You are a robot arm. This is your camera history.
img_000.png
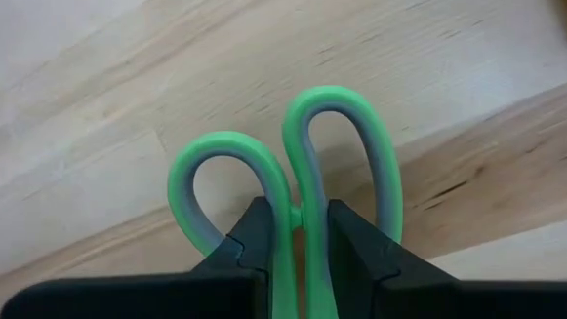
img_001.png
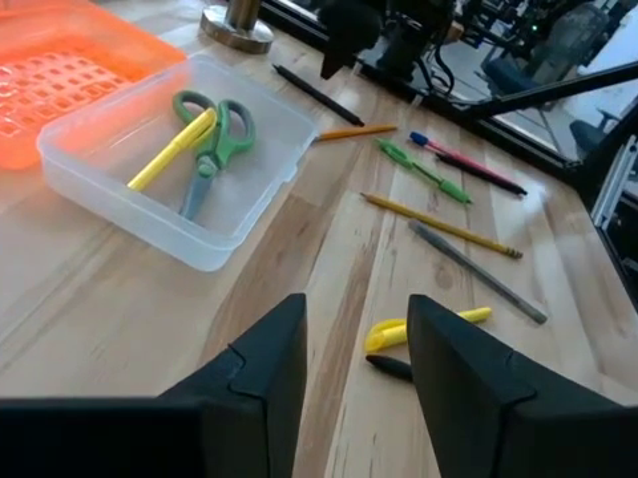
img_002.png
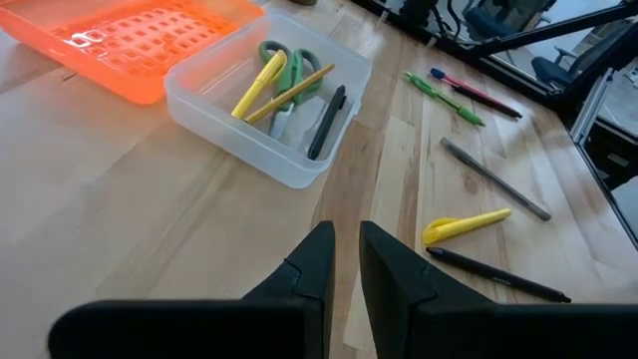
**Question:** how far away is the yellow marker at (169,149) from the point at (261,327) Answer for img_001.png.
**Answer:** 26.6 cm

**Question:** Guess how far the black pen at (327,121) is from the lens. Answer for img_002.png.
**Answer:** 31.5 cm

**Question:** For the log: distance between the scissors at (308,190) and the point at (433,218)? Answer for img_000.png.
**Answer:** 5.1 cm

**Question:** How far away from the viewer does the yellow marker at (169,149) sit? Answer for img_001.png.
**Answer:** 31.8 cm

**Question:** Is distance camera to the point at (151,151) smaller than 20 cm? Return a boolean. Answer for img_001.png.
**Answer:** false

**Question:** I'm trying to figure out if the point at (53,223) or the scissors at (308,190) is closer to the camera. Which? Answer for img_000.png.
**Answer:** the scissors at (308,190)

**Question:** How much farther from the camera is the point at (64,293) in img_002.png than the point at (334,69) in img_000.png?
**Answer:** 4.1 cm

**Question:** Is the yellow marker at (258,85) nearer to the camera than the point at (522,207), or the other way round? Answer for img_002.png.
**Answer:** the yellow marker at (258,85)

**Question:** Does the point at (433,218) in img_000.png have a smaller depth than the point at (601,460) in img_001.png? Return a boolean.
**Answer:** false

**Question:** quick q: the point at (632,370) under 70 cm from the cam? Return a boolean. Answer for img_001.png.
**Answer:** true

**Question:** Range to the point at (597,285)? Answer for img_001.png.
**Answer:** 48.6 cm

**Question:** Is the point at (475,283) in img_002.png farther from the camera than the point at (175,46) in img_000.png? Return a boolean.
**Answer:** true

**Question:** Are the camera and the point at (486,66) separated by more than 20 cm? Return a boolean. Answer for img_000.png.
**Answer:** false

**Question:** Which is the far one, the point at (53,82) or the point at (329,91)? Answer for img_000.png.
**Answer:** the point at (53,82)

